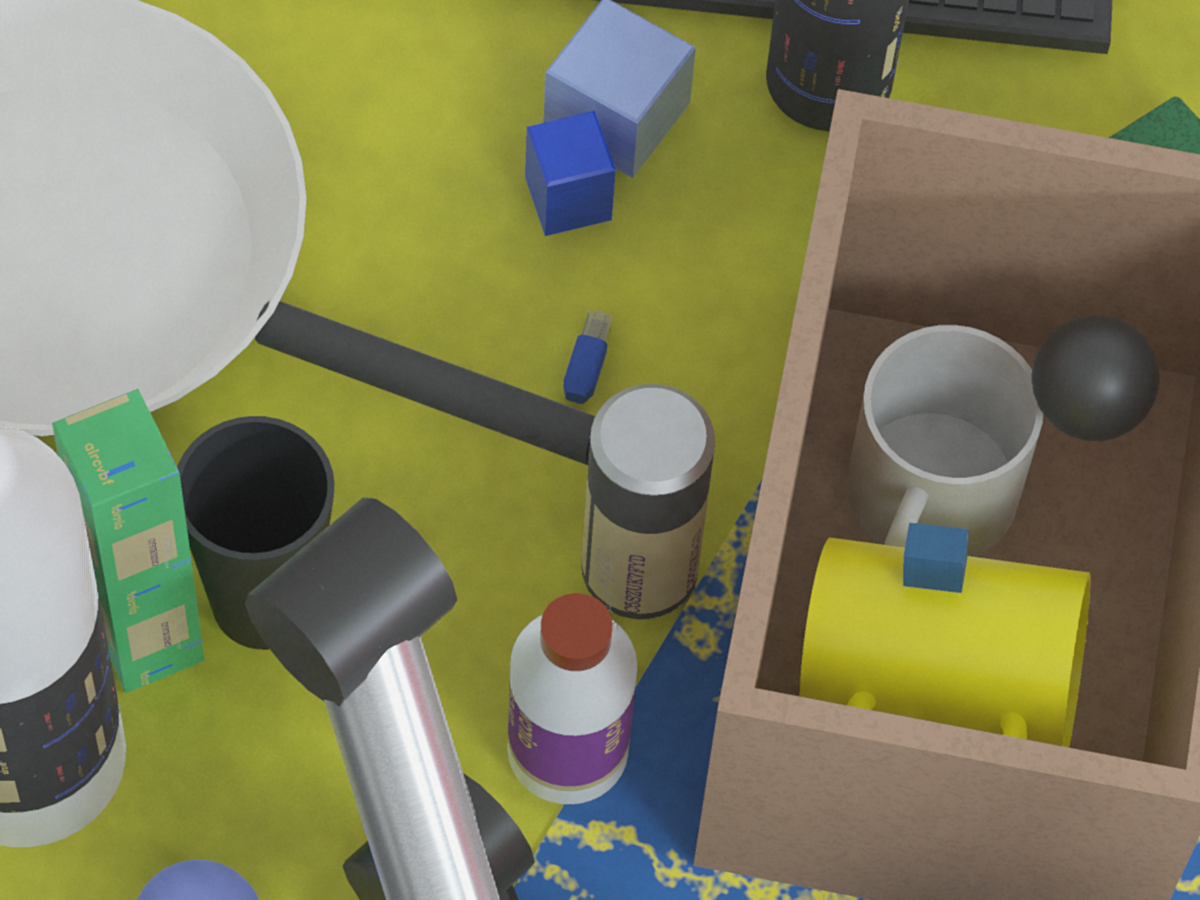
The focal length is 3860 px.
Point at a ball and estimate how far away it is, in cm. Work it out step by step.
Position in the image: (1095, 378)
Edge pixels: (1034, 362), (1157, 393)
Size in the image = √((1157 - 1034)² + (393 - 362)²) = 127 px
Actual size ≈ 5.4 cm
Depth = focal length × actual size / size in the image = 3860 × 5.4 / 127 = 164.1 cm
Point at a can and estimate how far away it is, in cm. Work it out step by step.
Position in the image: (646, 500)
Edge pixels: (586, 497), (706, 506)
Size in the image = √((706 - 586)² + (506 - 497)²) = 120 px
Actual size ≈ 5.2 cm
Depth = focal length × actual size / size in the image = 3860 × 5.2 / 120 = 167.3 cm
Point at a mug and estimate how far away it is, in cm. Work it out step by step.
Position in the image: (945, 430)
Edge pixels: (858, 422), (1031, 457)
Size in the image = √((1031 - 858)² + (457 - 422)²) = 177 px
Actual size ≈ 7.7 cm
Depth = focal length × actual size / size in the image = 3860 × 7.7 / 177 = 167.9 cm
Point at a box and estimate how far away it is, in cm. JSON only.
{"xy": [134, 537], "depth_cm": 159.3}
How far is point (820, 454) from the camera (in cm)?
178.2
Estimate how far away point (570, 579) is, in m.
1.75
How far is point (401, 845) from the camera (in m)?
1.44
